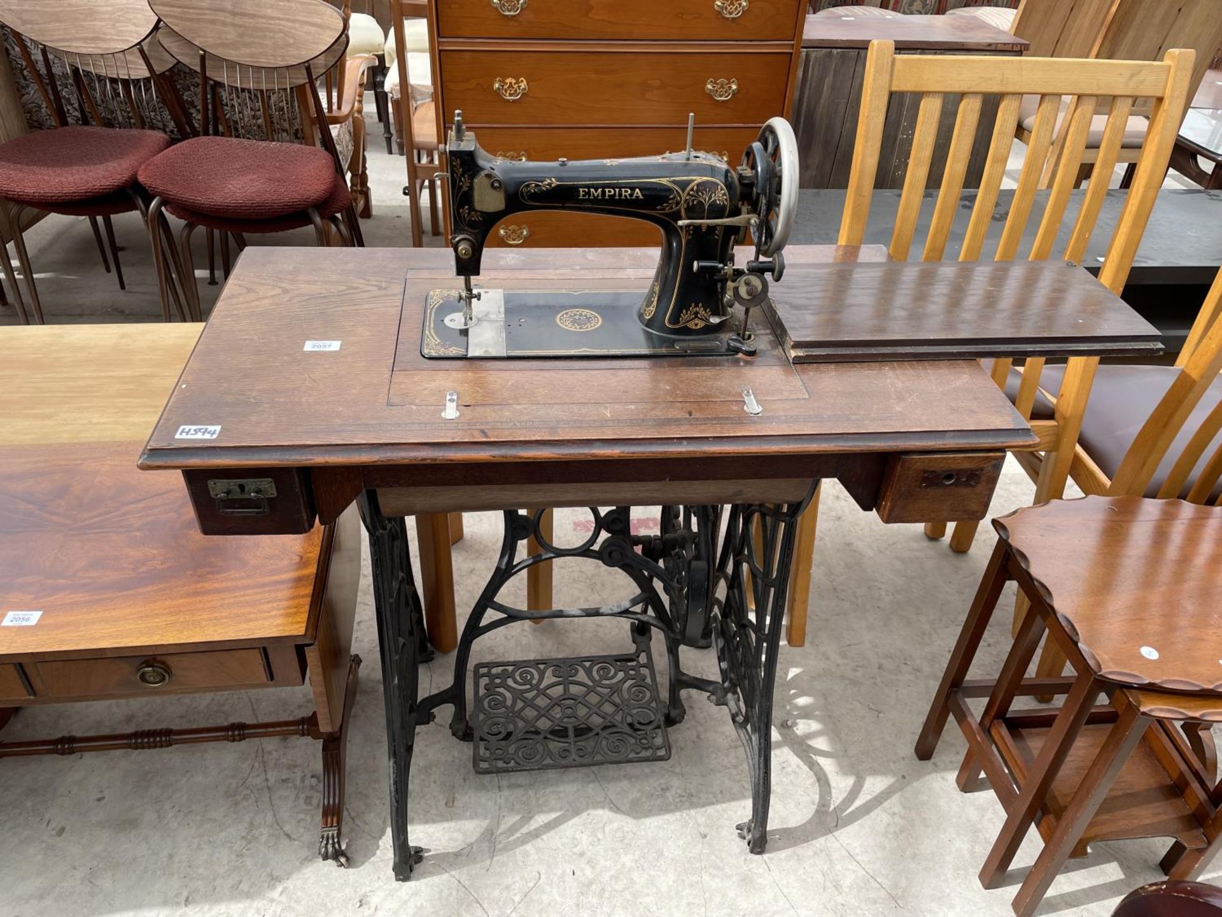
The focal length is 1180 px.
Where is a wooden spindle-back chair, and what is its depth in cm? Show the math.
Pixel: (1009, 242)
Opposite edges: (956, 546), (1039, 61)
Span in the image = sqrt((1039 - 956)**2 + (546 - 61)**2) = 492 px
Actual span ~ 76.1 cm
Depth = focal length * actual span / span in the image = 1180 * 76.1 / 492 = 182.5 cm
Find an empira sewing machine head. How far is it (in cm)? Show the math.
Pixel: (633, 192)
Opposite edges: (431, 291), (791, 221)
Span in the image = sqrt((791 - 431)**2 + (291 - 221)**2) = 367 px
Actual span ~ 46.3 cm
Depth = focal length * actual span / span in the image = 1180 * 46.3 / 367 = 148.9 cm
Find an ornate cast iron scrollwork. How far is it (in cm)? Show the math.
Pixel: (397, 659)
Opposite edges: (372, 490), (408, 875)
Span in the image = sqrt((408 - 372)**2 + (875 - 490)**2) = 387 px
Actual span ~ 56.5 cm
Depth = focal length * actual span / span in the image = 1180 * 56.5 / 387 = 172.3 cm
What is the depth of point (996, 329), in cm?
152.2
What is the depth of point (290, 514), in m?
1.398
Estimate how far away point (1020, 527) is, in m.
1.733
